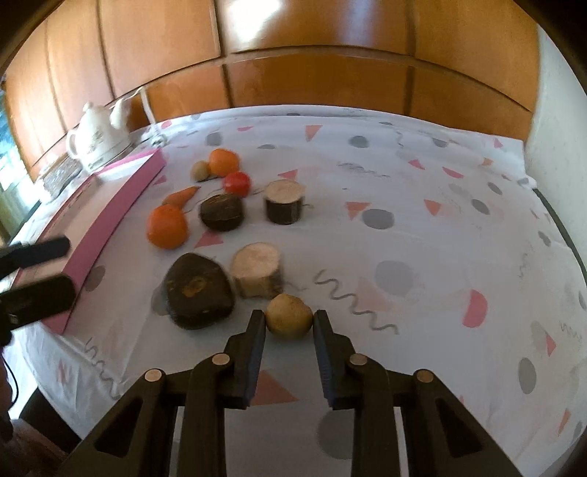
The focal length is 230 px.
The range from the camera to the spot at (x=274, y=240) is 0.180 metres.
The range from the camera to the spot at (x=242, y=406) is 0.062 metres.
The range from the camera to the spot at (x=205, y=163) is 0.250 metres.
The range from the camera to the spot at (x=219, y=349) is 0.120 metres.
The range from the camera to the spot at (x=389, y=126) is 0.341 metres.
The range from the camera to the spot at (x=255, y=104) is 0.411 metres.
